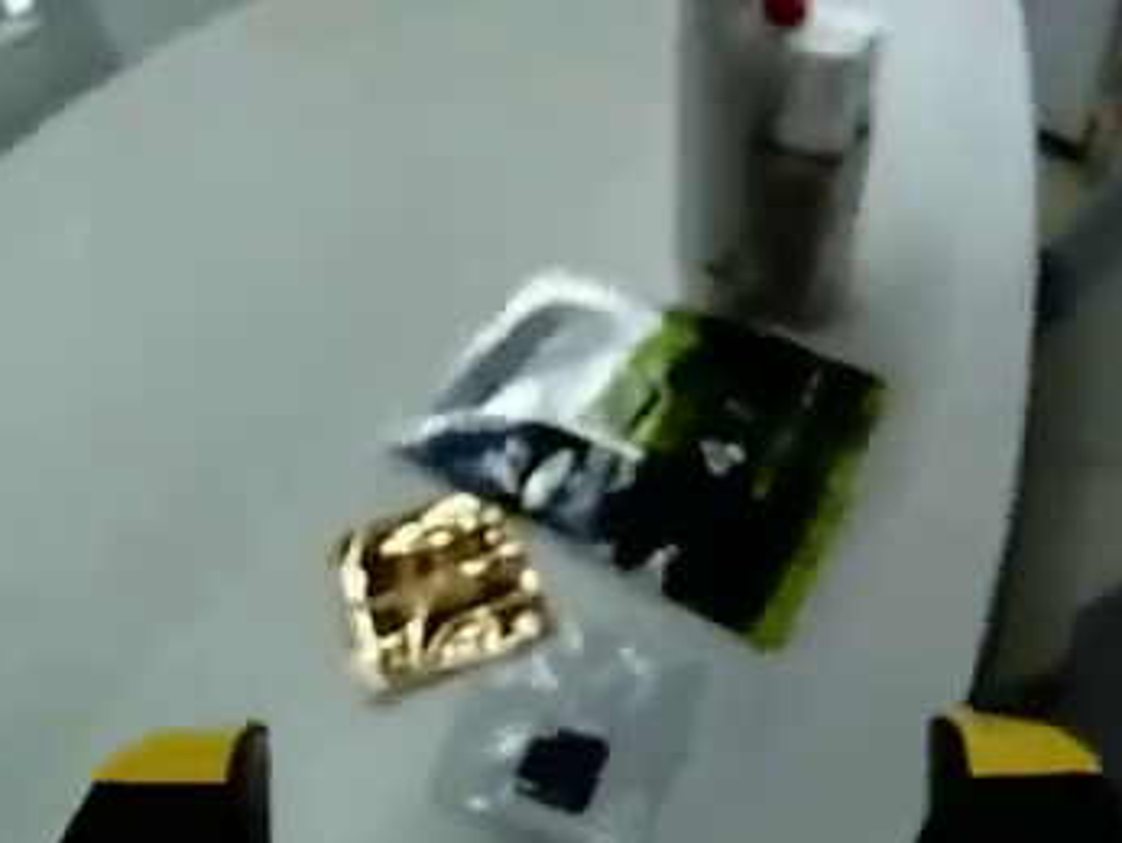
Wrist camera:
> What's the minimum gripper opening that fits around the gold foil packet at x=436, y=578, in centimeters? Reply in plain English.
The gold foil packet at x=436, y=578 has a width of 6.1 centimeters.
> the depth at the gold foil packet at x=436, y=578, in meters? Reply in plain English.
The camera is separated from the gold foil packet at x=436, y=578 by 0.214 meters.
